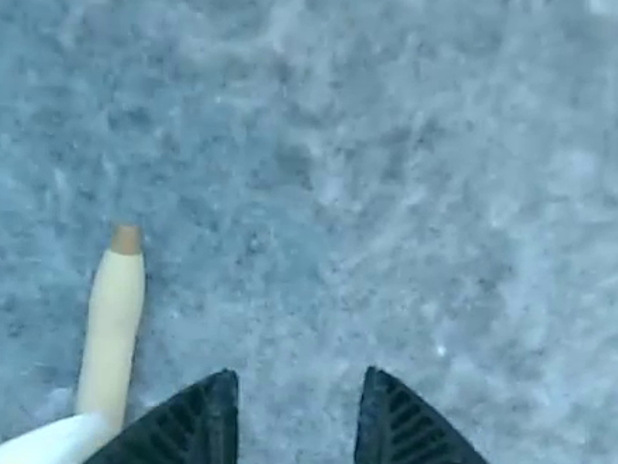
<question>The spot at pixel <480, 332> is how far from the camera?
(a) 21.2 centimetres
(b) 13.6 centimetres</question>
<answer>b</answer>
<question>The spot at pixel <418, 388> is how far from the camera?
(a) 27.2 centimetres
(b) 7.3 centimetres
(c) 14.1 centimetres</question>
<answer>c</answer>
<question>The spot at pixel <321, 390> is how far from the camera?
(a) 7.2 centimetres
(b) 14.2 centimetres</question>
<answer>b</answer>
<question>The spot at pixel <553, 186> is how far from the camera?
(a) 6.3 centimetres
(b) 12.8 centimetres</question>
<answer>b</answer>
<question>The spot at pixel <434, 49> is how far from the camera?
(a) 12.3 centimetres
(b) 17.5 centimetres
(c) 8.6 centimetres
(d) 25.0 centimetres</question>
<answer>a</answer>
